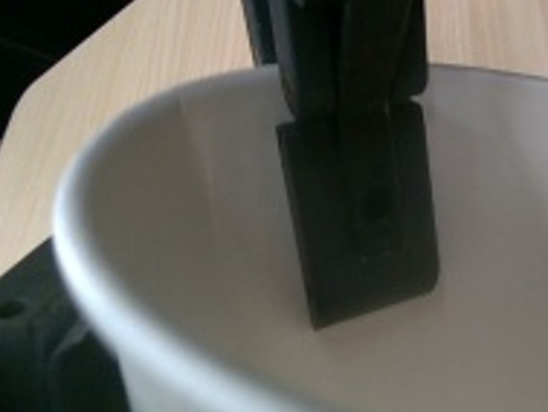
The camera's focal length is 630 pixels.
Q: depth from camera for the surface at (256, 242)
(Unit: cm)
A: approx. 9.5cm
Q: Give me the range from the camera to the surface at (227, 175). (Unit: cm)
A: approx. 9.3cm
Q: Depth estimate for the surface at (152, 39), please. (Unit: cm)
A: approx. 44.1cm
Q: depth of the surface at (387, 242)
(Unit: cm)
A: approx. 9.3cm
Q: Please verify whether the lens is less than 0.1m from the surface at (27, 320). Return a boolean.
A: true
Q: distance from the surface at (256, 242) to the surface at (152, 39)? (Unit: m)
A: approx. 0.373m
